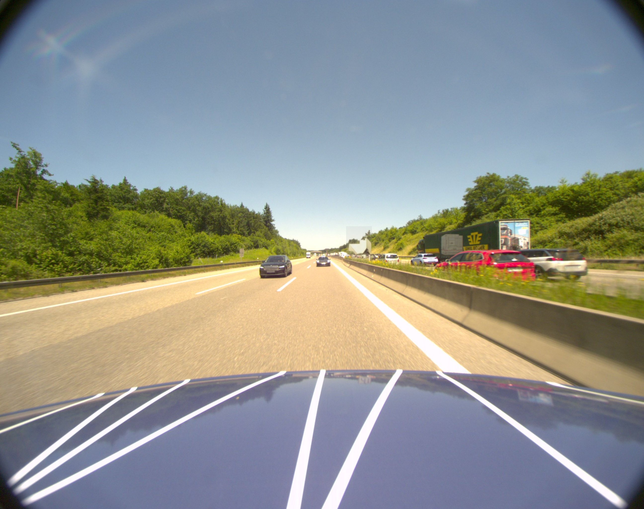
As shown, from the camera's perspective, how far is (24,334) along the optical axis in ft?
17.3

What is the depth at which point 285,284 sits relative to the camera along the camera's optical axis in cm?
1312

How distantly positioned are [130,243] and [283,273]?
1689 centimetres

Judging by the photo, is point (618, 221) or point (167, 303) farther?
point (618, 221)

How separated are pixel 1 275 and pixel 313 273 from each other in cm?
1787

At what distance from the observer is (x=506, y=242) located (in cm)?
1777

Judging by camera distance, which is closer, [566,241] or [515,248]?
[515,248]

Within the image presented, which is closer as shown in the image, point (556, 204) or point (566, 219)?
point (566, 219)

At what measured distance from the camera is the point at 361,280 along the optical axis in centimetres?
1383

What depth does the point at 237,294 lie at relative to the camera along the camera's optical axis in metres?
10.2

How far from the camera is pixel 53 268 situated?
1398 cm

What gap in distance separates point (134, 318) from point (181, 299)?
293 cm

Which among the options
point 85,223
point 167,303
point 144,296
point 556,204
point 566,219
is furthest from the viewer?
point 85,223

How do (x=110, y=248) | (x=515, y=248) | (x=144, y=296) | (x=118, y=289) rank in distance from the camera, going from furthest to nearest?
(x=110, y=248) > (x=515, y=248) > (x=118, y=289) > (x=144, y=296)

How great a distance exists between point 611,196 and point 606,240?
891 cm

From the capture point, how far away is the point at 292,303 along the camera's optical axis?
7.83 m

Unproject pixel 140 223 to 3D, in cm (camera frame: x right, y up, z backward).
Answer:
(-4490, 820, -5538)

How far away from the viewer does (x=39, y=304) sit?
910cm

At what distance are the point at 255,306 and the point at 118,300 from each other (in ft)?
21.1

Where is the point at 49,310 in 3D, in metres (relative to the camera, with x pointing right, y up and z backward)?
(-9.46, -1.85, -7.80)

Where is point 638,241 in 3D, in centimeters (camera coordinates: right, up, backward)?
(2501, 123, -1797)

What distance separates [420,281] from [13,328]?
1096 cm

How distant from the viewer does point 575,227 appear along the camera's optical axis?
23132mm
